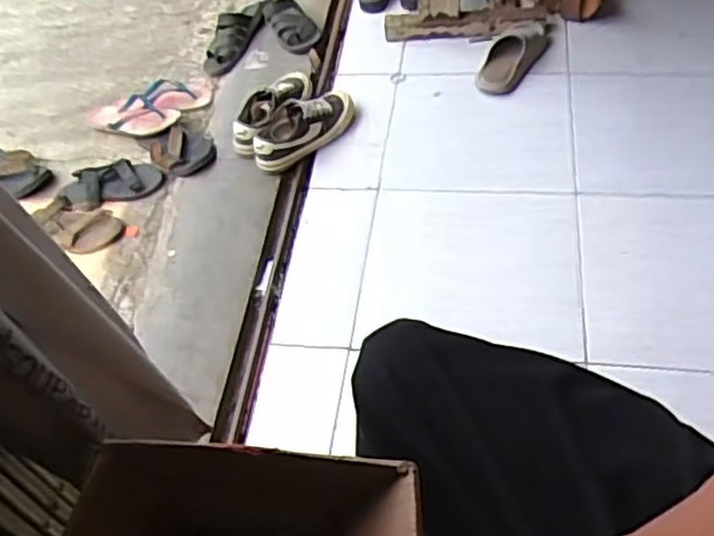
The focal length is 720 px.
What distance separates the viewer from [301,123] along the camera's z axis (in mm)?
1505

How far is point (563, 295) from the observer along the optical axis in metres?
1.225

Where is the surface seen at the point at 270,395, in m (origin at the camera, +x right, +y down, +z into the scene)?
(-0.144, 0.213, 1.210)

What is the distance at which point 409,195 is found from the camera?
1453 mm

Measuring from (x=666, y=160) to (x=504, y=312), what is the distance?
534 millimetres

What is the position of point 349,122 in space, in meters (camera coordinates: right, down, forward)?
(-0.016, -0.316, 1.568)

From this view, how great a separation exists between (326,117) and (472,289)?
52.1 centimetres

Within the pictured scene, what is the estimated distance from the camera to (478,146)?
150.9 centimetres

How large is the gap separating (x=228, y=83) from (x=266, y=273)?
19.87 inches

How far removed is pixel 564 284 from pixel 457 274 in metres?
0.185

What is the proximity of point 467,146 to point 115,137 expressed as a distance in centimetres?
77.3

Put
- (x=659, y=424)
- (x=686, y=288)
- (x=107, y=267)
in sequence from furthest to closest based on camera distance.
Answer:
1. (x=107, y=267)
2. (x=686, y=288)
3. (x=659, y=424)

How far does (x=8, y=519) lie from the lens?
586 mm

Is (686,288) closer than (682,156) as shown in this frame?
Yes

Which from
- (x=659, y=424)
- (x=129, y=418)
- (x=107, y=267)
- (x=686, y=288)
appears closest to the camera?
(x=129, y=418)

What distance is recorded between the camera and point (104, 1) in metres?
1.943

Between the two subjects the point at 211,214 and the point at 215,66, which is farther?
the point at 215,66

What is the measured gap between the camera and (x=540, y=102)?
155.9 centimetres

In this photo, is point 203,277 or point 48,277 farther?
point 203,277

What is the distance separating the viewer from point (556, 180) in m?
1.431

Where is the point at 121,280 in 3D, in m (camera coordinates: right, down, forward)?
(-0.450, 0.024, 1.383)

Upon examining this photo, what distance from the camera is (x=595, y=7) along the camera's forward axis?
5.640 ft

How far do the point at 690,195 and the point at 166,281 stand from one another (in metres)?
1.017
